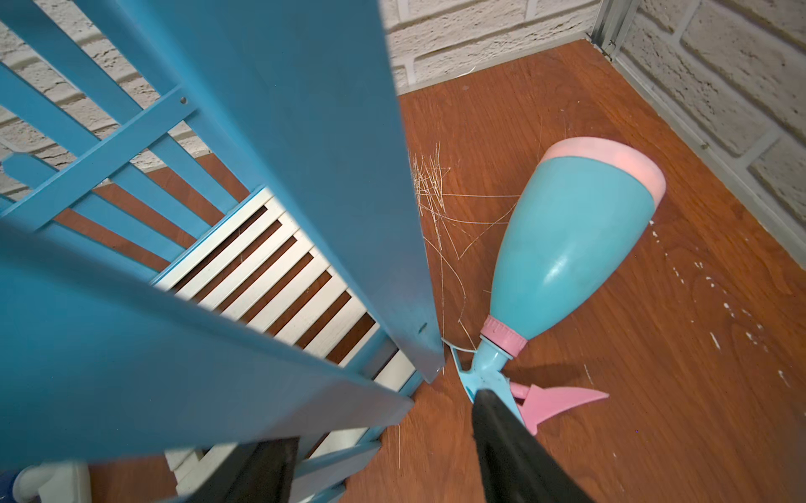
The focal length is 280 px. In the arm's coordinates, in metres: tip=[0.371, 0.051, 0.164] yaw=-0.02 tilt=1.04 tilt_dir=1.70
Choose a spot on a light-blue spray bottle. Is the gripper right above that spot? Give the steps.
Light-blue spray bottle: pixel (576, 235)
Where the gripper would land: (437, 425)
Gap right in the image: about 0.107 m
Gap up in the image: about 0.097 m
Image right, in the arm's axes = (cos(yaw), sin(yaw)) = (cos(-0.02), sin(-0.02)) = (1.000, -0.020)
Image up, in the arm's axes = (-sin(yaw), cos(yaw)) = (0.020, 1.000)
Move = gap right * image right + gap up * image up = 0.107 * (1.000, -0.020) + 0.097 * (0.020, 1.000) = (0.109, 0.095) m
Target = tip + move = (0.371, 0.051) + (0.109, 0.095) = (0.480, 0.146) m
Length of the move = sqrt(0.109^2 + 0.095^2) = 0.145 m
Lined up (within 0.02 m)? 0.145 >= 0.02, so no
